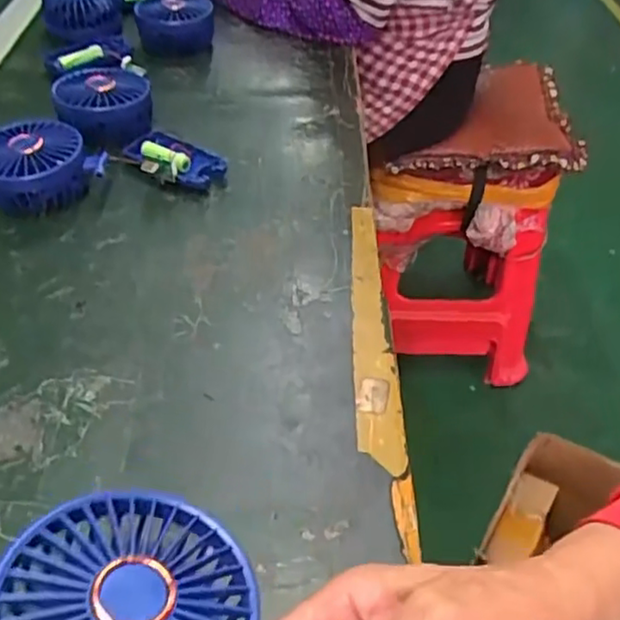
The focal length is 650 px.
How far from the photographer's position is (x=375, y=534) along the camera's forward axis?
347mm

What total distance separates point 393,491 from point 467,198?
0.74m

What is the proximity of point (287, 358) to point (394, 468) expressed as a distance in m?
0.11

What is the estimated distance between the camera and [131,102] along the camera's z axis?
1.899 feet

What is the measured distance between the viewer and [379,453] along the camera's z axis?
38.1 centimetres

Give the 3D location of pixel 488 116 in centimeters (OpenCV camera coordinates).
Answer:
(30.0, -32.5, 109.1)

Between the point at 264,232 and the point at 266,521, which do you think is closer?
the point at 266,521

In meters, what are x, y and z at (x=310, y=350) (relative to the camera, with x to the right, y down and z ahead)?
(0.000, 0.027, 0.439)

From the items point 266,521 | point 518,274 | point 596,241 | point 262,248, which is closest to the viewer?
point 266,521

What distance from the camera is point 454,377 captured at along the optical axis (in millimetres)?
1278

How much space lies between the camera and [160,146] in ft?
1.88

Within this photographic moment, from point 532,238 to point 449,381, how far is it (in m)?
0.34

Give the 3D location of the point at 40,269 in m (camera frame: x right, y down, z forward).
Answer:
(-0.200, -0.030, 0.488)

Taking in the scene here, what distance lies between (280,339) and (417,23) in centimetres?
58.8

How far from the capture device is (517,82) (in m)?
1.12

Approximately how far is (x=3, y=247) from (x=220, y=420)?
23.8cm

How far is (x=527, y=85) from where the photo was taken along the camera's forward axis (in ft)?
3.67

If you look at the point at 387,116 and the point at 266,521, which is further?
the point at 387,116

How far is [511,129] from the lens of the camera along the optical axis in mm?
1037

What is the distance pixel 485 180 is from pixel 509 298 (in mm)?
257

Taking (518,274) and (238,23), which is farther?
(518,274)

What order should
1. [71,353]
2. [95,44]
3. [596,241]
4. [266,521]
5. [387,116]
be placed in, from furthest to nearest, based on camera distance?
[596,241] → [387,116] → [95,44] → [71,353] → [266,521]

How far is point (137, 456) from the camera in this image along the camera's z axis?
38.2 cm
